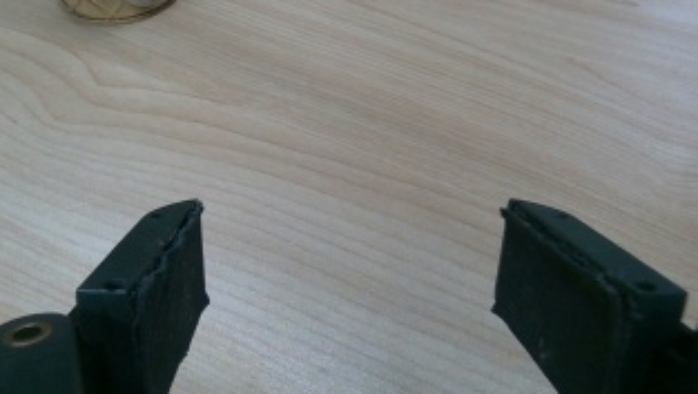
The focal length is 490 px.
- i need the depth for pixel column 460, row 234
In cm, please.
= 18.1
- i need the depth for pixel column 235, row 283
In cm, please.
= 16.4
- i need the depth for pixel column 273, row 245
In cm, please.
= 17.3
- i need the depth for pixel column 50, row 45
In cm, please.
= 22.1
